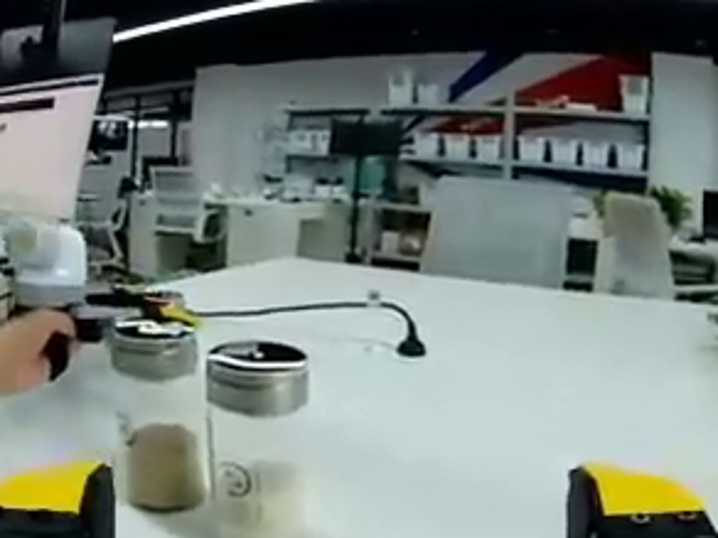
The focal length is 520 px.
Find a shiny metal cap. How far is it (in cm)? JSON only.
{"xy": [259, 377], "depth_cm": 24.8}
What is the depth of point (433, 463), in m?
0.389
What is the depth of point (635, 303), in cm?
100.3
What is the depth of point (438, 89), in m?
5.365
